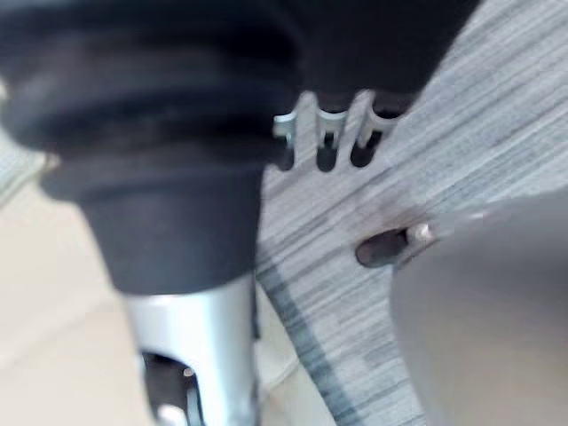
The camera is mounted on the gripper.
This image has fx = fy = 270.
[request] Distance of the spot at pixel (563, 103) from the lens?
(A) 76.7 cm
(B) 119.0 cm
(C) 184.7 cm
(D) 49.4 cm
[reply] (D)
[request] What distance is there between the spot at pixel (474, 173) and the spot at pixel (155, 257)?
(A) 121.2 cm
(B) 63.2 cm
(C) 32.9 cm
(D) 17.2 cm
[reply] (B)
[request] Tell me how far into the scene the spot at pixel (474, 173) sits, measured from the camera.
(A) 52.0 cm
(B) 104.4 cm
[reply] (A)
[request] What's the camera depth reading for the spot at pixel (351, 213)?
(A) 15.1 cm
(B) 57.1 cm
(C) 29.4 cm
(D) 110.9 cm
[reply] (B)
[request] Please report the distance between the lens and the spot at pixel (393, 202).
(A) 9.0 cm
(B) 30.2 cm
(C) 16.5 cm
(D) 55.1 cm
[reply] (D)
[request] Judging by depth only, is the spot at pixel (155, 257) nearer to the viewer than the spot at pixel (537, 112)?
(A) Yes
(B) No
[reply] (A)
